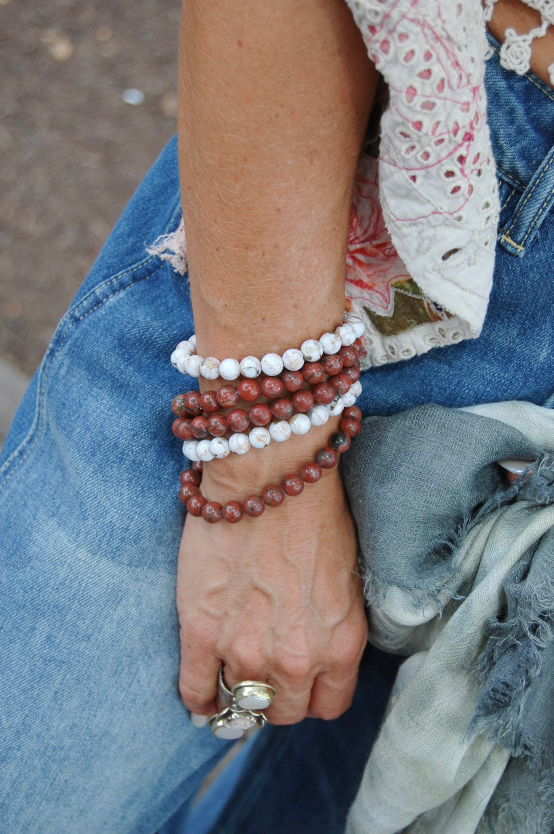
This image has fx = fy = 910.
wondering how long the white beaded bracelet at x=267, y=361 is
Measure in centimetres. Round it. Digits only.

7

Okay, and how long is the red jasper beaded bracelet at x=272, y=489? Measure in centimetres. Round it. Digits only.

7

